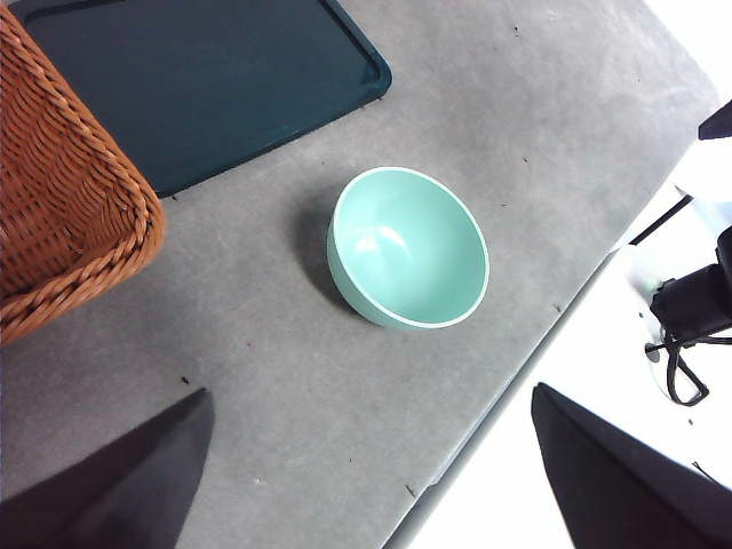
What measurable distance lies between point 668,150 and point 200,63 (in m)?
0.578

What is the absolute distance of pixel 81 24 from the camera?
363mm

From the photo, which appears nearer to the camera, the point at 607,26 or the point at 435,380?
the point at 435,380

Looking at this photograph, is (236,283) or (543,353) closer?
(236,283)

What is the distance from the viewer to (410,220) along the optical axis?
1.312 feet

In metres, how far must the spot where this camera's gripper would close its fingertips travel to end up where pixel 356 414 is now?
0.230

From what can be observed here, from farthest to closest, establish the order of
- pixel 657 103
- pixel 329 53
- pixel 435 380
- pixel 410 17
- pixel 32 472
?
pixel 657 103
pixel 410 17
pixel 329 53
pixel 435 380
pixel 32 472

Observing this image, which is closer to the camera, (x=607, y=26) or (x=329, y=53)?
(x=329, y=53)

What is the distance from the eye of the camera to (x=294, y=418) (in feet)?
1.066

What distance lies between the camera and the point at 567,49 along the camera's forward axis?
657mm

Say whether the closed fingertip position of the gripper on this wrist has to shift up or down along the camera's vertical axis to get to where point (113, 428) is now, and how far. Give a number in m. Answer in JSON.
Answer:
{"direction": "down", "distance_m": 0.053}

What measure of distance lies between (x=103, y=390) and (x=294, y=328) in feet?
0.382

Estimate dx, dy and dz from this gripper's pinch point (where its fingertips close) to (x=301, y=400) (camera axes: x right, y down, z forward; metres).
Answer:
(-0.048, 0.051, 0.208)

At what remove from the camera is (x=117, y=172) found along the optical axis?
271 mm

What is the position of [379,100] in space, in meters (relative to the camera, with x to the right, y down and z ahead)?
(0.004, -0.159, 0.472)

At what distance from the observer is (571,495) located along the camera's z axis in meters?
0.102

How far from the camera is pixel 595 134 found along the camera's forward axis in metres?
0.607

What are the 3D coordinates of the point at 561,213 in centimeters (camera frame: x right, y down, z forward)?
(18.7, -6.2, 52.2)

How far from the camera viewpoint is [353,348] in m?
0.363

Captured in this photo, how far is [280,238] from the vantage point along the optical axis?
1.218 feet

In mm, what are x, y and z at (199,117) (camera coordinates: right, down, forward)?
(-126, -114, 376)

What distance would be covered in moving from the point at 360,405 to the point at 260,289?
0.103 meters

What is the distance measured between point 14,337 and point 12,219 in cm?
9.7

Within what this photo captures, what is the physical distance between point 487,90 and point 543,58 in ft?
0.419

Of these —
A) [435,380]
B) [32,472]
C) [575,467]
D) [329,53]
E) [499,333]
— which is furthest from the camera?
[329,53]

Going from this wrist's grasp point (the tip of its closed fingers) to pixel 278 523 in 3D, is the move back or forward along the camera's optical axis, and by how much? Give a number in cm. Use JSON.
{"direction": "forward", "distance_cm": 17.5}
